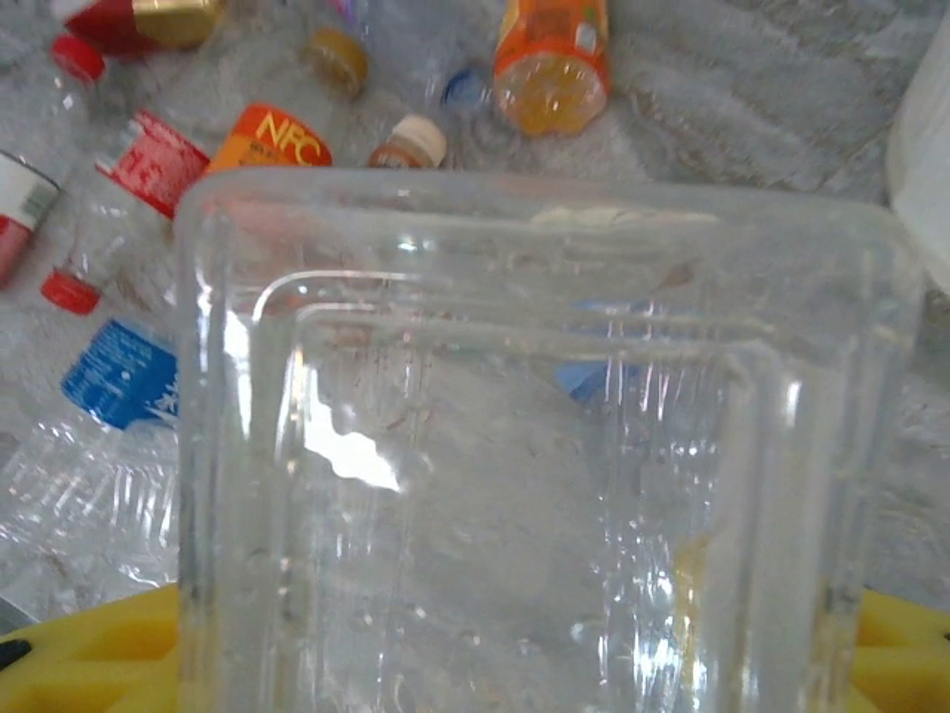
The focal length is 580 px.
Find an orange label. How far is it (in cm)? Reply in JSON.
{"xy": [569, 28], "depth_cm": 28.8}
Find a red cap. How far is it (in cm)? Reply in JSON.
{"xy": [64, 290], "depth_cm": 34.6}
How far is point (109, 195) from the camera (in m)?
0.344
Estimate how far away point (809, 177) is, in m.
0.298
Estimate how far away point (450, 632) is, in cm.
6.3
